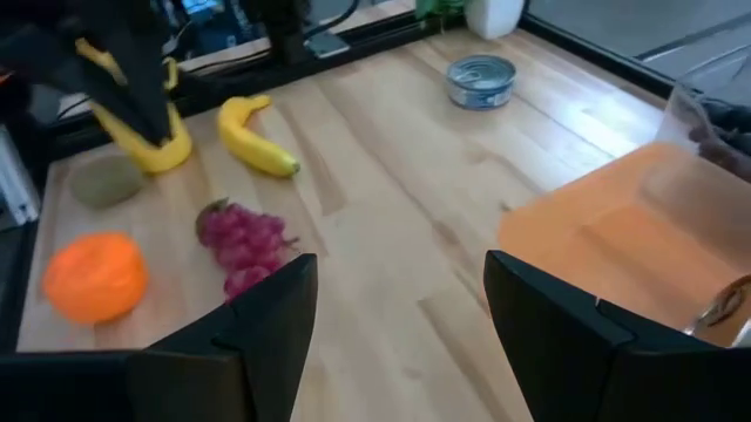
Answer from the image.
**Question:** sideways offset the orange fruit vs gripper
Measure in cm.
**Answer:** 22.9 to the left

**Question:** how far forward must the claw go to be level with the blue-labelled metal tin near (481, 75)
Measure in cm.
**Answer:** 41.7

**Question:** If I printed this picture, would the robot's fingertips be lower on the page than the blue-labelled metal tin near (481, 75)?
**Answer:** yes

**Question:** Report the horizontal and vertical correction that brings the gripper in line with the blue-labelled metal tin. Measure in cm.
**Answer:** 12.6 to the right, then 4.2 up

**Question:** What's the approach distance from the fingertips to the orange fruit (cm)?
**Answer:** 16.5

